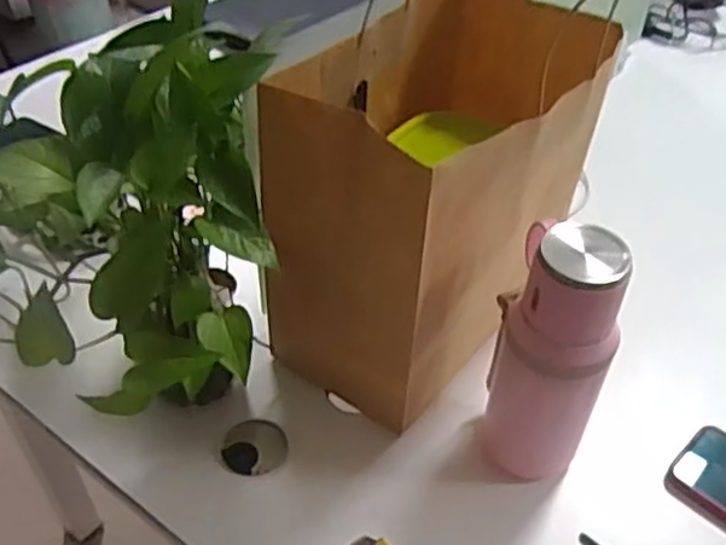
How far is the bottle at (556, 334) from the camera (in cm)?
57.0
